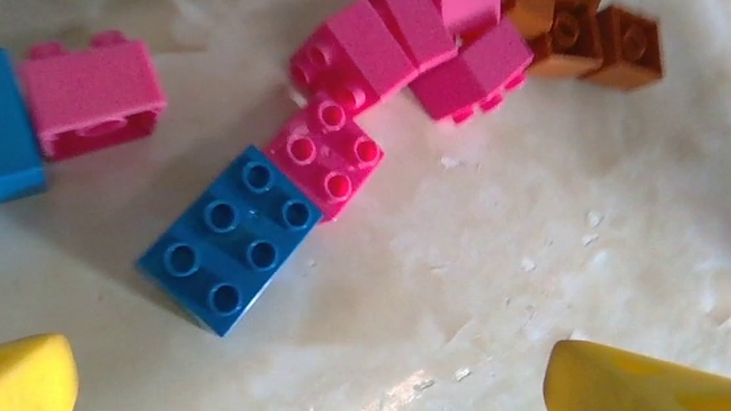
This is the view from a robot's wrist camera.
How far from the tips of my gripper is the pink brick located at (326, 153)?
8 cm
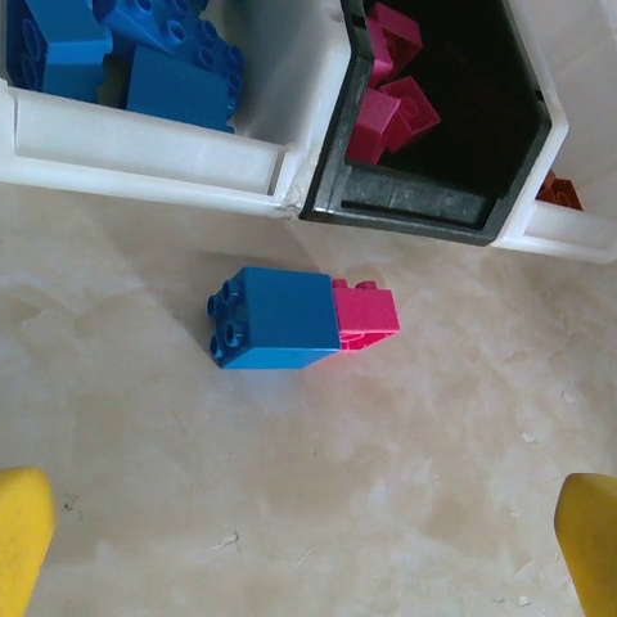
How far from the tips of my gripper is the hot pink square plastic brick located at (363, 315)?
12 cm
